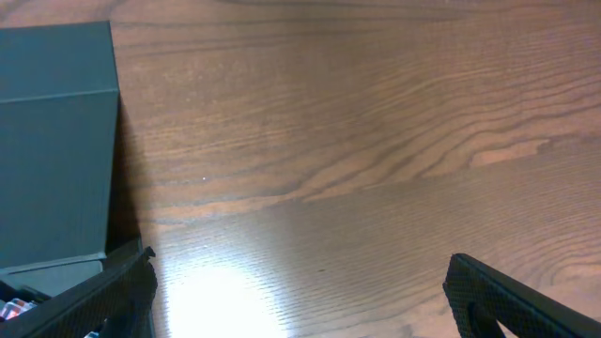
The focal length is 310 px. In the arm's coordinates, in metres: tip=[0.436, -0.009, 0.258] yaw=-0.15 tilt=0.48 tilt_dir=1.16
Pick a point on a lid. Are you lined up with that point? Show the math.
Lid: pixel (56, 141)
Where the gripper would land: (268, 205)
Gap right in the picture: about -0.218 m
Gap up in the picture: about 0.069 m
Picture right, in the arm's axes = (cos(yaw), sin(yaw)) = (cos(-0.15), sin(-0.15)) = (0.989, -0.149)
Picture up, in the arm's axes = (-sin(yaw), cos(yaw)) = (0.149, 0.989)
Move = gap right * picture right + gap up * picture up = -0.218 * (0.989, -0.149) + 0.069 * (0.149, 0.989) = (-0.205, 0.101) m
Target = tip + move = (0.436, -0.009) + (-0.205, 0.101) = (0.231, 0.092) m
Distance to move = sqrt((-0.205)^2 + 0.101^2) = 0.229 m
Lined up (within 0.02 m)? 0.229 >= 0.02, so no
